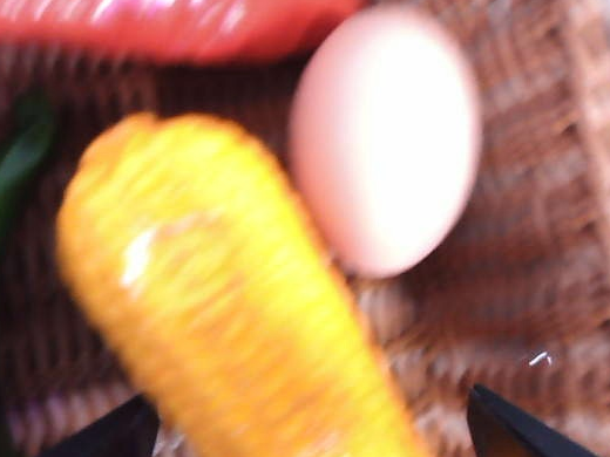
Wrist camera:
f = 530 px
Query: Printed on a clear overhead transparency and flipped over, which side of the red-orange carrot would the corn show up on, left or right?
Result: left
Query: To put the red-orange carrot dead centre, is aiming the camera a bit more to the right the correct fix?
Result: no
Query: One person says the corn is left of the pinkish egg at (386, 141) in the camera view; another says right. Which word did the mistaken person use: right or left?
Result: right
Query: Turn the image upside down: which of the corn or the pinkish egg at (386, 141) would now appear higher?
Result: the corn
